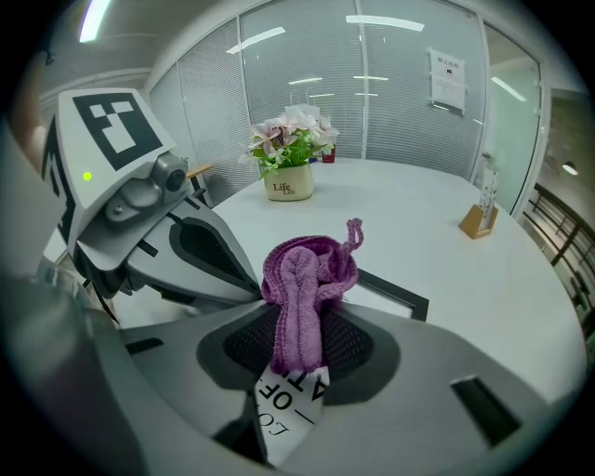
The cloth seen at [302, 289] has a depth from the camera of 9.7 cm.
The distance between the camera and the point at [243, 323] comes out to 6.5 cm.
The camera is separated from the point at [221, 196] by 196.8 cm.
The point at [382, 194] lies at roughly 32.5 cm from the camera.
